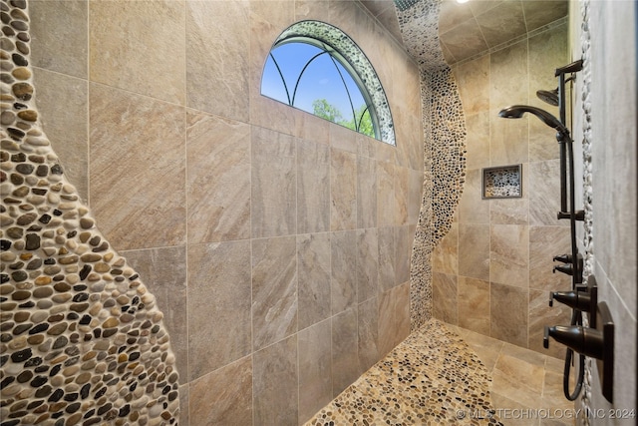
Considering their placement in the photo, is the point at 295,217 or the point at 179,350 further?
the point at 295,217

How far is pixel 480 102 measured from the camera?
8.60ft

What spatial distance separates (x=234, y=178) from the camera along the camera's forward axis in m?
1.21

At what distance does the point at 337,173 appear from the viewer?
1.77m

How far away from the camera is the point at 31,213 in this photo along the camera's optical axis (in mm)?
744

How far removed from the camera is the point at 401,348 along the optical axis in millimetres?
2350

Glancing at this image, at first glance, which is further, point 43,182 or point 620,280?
point 43,182

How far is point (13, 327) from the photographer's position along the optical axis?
721mm

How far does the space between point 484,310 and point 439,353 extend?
2.47ft

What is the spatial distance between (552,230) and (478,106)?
1.40m

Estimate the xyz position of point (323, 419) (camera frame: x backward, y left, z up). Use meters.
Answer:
(-1.57, -0.03, -1.30)

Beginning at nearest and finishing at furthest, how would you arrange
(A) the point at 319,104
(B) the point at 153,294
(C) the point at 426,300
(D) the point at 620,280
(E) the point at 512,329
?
(D) the point at 620,280 < (B) the point at 153,294 < (A) the point at 319,104 < (E) the point at 512,329 < (C) the point at 426,300

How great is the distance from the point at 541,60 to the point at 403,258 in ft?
7.21

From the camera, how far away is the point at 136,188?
938 mm

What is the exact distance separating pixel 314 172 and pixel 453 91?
2226 mm

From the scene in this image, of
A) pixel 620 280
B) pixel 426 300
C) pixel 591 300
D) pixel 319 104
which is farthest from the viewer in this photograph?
pixel 426 300

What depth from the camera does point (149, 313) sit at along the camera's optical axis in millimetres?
955

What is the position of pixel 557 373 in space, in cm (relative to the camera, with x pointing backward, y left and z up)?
(-198, -189, -127)

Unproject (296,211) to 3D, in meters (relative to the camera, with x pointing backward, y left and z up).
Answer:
(-1.50, 0.13, 0.01)

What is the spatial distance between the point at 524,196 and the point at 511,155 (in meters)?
0.42

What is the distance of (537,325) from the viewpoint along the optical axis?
2.27 metres

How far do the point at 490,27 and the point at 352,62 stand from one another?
130cm
